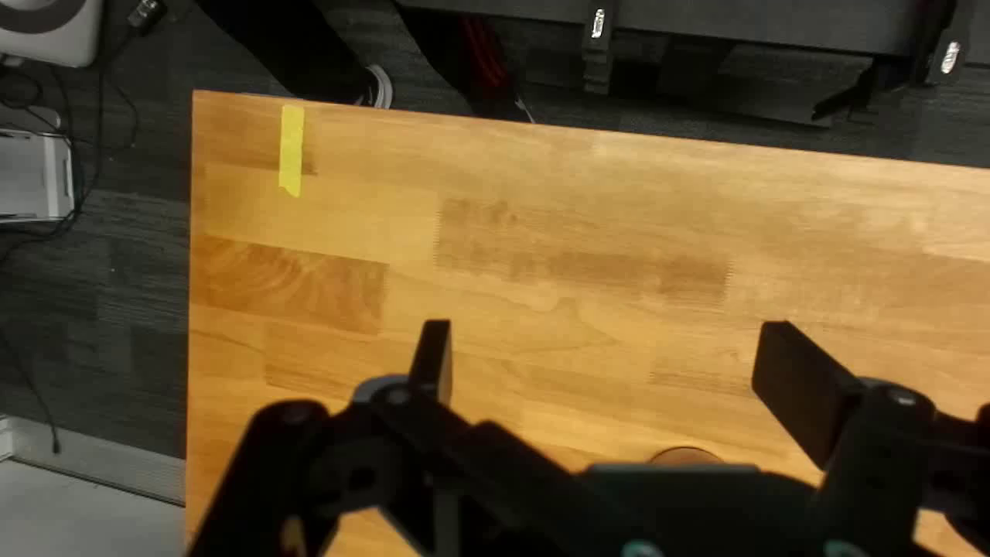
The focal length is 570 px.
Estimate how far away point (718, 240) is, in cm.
48.9
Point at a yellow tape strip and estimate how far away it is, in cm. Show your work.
Pixel: (290, 149)
Opposite edges: (289, 193), (293, 106)
Apparent span = sqrt((293 - 289)**2 + (193 - 106)**2) = 87 px
True span ~ 8.6 cm
Distance from the camera = focal length * true span / apparent span = 570 * 8.6 / 87 = 56.3 cm
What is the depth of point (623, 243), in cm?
50.8
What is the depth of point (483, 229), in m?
0.536
